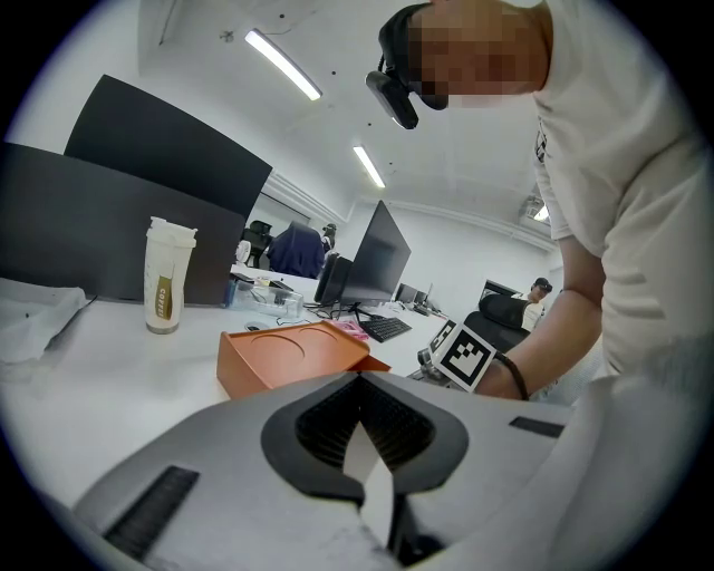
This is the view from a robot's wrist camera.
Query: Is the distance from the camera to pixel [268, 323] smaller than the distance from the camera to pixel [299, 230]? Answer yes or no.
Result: yes
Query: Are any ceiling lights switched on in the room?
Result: Yes, they are on.
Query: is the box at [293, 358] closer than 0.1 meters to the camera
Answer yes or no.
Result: no
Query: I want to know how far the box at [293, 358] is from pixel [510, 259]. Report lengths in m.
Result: roughly 4.278 meters
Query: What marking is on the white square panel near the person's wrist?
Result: It has a black-and-white blocky square pattern, like a fiducial marker.
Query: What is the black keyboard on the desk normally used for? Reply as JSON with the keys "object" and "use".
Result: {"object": "keyboard", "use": "typing text and commands into a computer"}
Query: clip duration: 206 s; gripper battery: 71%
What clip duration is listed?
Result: 206 s
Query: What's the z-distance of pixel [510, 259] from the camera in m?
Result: roughly 2.781 meters
